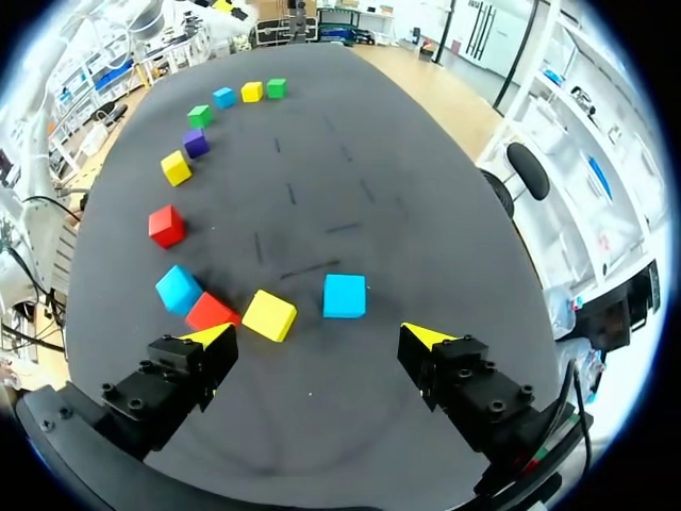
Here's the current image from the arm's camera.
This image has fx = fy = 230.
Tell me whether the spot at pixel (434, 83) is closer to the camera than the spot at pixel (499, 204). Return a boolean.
false
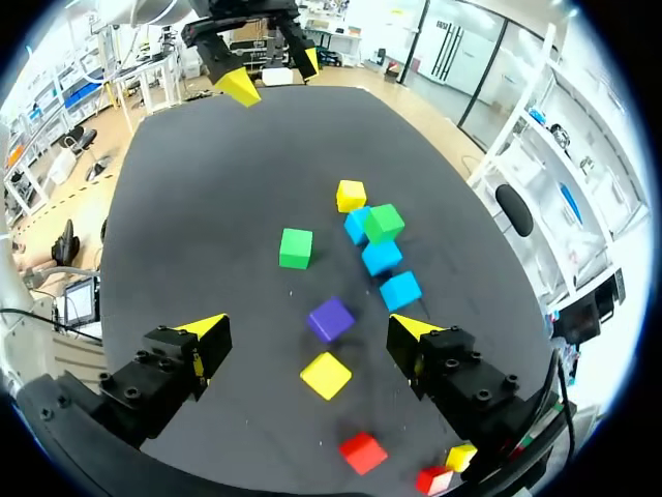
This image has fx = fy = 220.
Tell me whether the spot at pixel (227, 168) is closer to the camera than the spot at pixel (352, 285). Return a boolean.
false
